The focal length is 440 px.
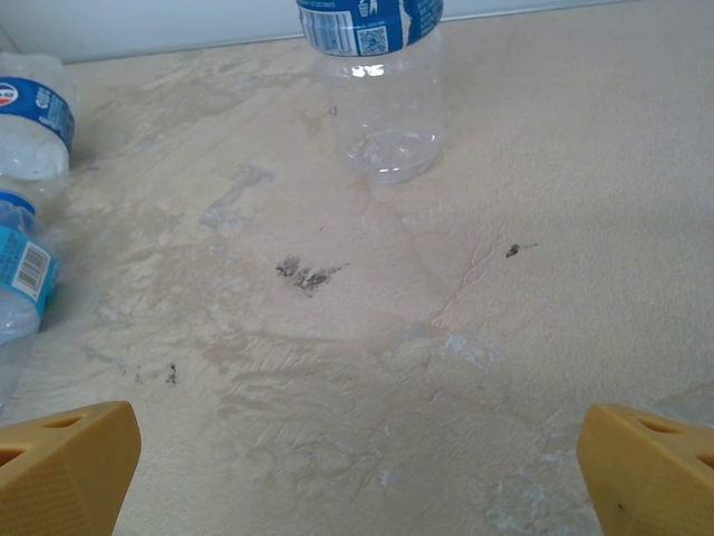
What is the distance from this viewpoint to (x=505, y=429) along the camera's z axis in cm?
15.3

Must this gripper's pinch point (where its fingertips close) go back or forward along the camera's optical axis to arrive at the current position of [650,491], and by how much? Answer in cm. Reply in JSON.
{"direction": "back", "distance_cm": 2.2}

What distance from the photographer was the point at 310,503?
0.491 ft

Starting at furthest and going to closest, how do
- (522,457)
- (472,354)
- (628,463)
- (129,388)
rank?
(129,388)
(472,354)
(522,457)
(628,463)

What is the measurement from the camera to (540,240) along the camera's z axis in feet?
0.66

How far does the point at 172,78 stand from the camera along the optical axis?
39.7cm

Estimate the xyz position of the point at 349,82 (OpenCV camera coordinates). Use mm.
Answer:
(-2, -86, 206)

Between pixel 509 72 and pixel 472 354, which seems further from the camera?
pixel 509 72

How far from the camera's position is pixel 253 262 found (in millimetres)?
227

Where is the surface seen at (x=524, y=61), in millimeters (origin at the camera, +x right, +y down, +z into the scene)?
(118, -140, 301)

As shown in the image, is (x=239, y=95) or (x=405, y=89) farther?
(x=239, y=95)

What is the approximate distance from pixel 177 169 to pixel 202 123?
2.16 inches

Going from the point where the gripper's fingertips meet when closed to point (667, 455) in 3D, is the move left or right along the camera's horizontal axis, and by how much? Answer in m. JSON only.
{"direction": "right", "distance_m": 0.049}

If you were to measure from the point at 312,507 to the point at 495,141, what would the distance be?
0.686ft

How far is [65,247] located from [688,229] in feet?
1.09

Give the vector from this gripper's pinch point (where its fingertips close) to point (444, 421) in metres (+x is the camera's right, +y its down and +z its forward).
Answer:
(0.032, 0.023, 0.065)

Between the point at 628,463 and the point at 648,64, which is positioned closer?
the point at 628,463

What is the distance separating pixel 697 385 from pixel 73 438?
183 millimetres

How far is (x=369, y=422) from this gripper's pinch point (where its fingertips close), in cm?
7.4

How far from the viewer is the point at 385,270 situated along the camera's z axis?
0.21m

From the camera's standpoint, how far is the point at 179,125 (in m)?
0.34

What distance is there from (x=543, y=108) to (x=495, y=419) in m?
0.20

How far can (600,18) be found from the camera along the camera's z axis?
31.9cm

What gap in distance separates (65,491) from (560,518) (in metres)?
0.13

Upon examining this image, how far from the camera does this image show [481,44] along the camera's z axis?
0.33 metres

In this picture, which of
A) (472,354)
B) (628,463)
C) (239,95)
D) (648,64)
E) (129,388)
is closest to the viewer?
(628,463)

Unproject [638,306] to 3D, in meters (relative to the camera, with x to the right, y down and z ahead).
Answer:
(0.112, 0.016, 0.172)
